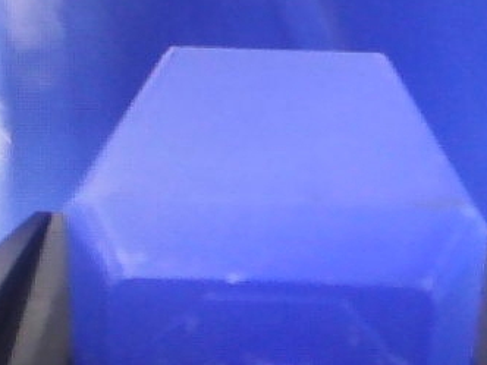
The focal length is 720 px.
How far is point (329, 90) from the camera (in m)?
0.120
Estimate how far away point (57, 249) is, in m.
0.104
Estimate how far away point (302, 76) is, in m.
0.128
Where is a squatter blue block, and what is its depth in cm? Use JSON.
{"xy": [277, 227], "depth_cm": 7.8}
